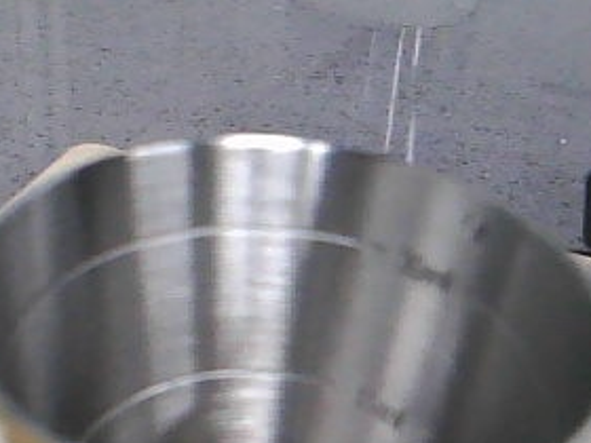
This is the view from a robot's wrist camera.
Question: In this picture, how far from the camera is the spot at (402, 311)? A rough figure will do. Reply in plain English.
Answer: 97 mm or so.

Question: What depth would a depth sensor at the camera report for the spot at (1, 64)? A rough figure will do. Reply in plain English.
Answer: 475 mm or so.

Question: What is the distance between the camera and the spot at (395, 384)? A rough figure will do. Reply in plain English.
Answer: It's 99 mm away.

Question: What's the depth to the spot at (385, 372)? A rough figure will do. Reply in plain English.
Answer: Its depth is about 99 mm.

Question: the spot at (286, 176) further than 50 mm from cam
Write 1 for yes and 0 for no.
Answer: 1

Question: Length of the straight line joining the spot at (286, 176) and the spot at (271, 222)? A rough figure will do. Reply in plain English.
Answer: It comes to 5 mm.

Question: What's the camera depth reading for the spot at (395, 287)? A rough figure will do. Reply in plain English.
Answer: Estimated at 97 mm.

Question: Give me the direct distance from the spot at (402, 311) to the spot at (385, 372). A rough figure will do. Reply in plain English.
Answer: I get 7 mm.

